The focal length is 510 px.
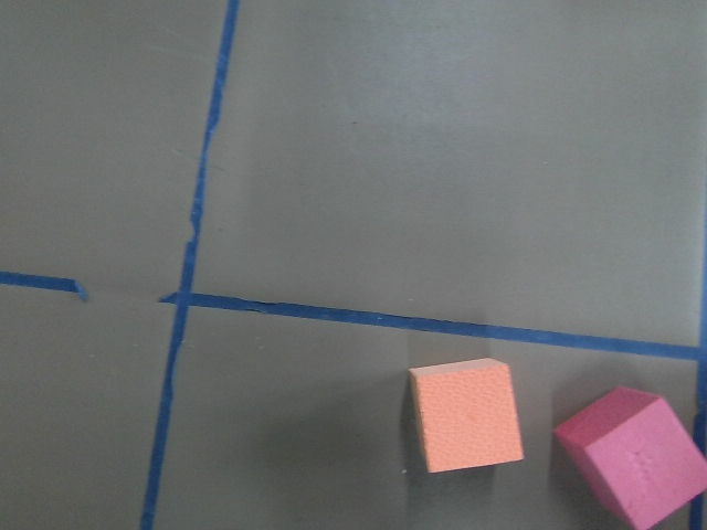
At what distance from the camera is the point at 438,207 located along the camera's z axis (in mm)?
402

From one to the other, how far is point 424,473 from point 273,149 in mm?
277

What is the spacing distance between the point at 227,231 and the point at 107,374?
14.5 centimetres

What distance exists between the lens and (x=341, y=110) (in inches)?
16.29

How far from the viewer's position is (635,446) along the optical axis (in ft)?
1.053

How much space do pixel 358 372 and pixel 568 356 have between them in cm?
15.9

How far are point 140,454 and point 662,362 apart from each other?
1.314 feet

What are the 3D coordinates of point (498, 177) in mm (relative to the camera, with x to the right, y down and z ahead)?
(113, -68, 402)

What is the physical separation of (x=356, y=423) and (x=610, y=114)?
0.313 m

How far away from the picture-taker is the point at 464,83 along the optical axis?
41.1cm

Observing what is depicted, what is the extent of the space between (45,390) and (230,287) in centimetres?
16.5

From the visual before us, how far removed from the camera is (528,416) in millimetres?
381

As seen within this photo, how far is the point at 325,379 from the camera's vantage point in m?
0.391

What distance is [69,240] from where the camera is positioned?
0.412 metres

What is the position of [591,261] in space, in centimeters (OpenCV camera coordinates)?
(18.1, -0.2, 39.2)

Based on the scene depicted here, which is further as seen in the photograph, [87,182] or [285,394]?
[87,182]

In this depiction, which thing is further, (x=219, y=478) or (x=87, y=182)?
(x=87, y=182)

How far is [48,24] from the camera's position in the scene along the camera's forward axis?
1.421ft

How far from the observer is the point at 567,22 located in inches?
16.26

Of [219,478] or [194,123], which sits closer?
[219,478]

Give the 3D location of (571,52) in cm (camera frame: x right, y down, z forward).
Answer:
(17.4, -17.0, 41.0)
